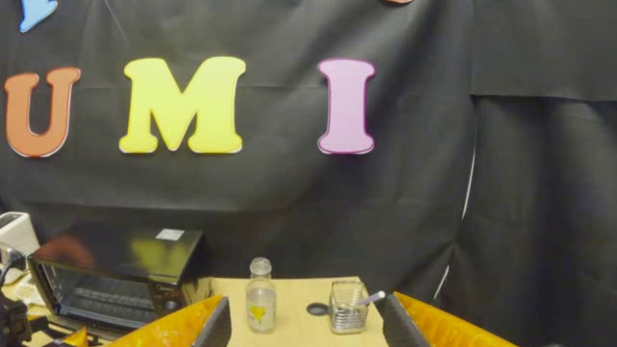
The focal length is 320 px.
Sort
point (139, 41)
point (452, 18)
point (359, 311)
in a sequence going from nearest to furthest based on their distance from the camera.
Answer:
point (359, 311) < point (139, 41) < point (452, 18)

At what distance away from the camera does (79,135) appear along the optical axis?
0.712 m

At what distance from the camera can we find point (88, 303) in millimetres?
482

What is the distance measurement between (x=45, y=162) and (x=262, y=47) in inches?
30.45

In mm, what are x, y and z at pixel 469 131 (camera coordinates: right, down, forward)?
(534, -162, 920)

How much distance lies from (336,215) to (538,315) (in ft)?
2.217

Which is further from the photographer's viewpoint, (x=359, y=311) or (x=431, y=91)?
(x=431, y=91)

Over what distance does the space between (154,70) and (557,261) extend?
1.209m

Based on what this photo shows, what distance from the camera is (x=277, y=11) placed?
78.3cm

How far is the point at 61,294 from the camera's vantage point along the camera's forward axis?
17.04 inches

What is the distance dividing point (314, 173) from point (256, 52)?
42.1 cm

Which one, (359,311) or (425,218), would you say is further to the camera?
(425,218)

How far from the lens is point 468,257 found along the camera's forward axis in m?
0.880

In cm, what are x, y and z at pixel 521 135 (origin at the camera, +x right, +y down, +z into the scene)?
(59.8, -12.7, 71.5)

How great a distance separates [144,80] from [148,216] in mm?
443

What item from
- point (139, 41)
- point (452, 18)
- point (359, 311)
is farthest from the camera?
point (452, 18)

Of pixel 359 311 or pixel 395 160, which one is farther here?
pixel 395 160

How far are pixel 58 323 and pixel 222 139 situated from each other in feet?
2.196

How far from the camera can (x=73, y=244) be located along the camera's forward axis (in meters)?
0.498

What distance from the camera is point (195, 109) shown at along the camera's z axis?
78.8 cm

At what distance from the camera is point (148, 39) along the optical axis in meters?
0.725

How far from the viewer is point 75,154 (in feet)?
2.348

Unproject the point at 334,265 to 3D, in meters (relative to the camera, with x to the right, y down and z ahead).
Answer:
(0.083, 0.323, 0.914)
